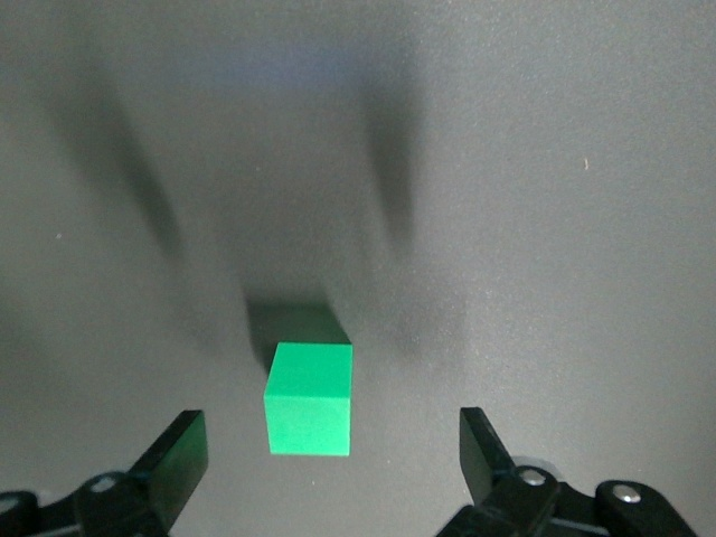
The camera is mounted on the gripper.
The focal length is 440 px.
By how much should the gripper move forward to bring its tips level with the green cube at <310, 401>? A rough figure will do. 1 cm.
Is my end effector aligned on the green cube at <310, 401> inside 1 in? Yep.
